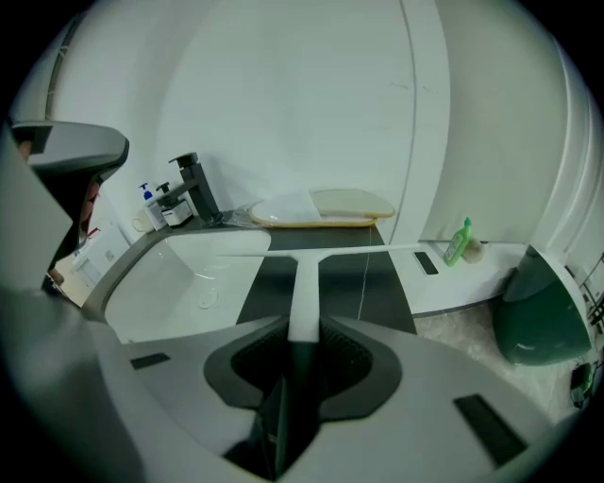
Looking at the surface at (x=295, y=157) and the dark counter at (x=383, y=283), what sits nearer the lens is the dark counter at (x=383, y=283).
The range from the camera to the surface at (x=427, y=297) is 42.9 centimetres.
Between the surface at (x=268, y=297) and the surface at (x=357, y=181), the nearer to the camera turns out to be the surface at (x=268, y=297).
